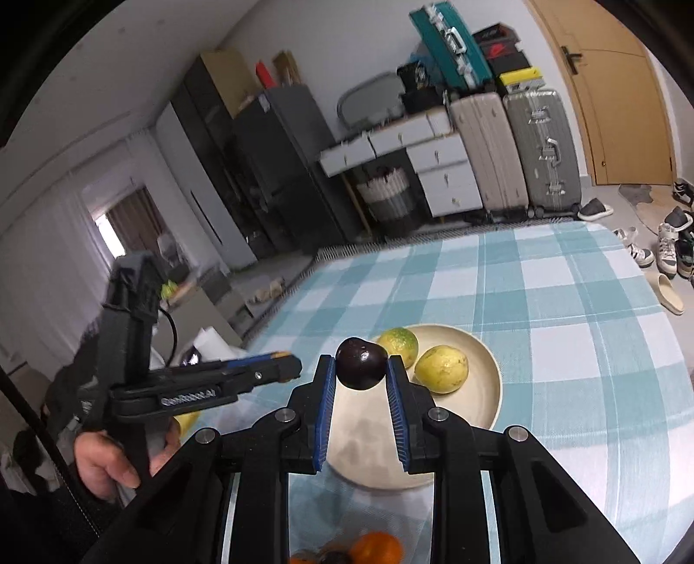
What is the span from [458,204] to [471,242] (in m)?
1.23

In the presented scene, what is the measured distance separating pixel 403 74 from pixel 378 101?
1.571ft

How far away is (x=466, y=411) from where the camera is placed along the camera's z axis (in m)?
0.23

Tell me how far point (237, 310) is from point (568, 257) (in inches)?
72.22

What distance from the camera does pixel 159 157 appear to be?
232.7 cm

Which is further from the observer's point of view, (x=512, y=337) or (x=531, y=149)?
(x=531, y=149)

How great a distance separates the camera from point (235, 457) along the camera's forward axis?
6.1 centimetres

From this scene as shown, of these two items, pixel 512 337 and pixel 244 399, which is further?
pixel 244 399

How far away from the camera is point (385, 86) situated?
4.813 feet

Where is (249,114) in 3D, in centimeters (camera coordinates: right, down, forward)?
(-87.4, -147.3, 158.9)

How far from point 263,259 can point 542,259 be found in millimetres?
2967

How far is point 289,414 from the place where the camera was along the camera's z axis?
0.08 meters

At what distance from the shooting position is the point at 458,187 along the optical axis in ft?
4.74

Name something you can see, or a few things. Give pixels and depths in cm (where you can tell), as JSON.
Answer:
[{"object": "orange fruit", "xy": [374, 549]}, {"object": "dark purple fruit", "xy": [361, 362], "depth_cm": 12.1}]

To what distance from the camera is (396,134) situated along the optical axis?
54.27 inches

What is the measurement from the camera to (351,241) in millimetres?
2111

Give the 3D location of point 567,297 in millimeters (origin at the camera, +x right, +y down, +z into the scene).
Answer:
(267, -5, 268)

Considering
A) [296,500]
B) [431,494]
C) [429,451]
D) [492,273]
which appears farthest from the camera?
[492,273]
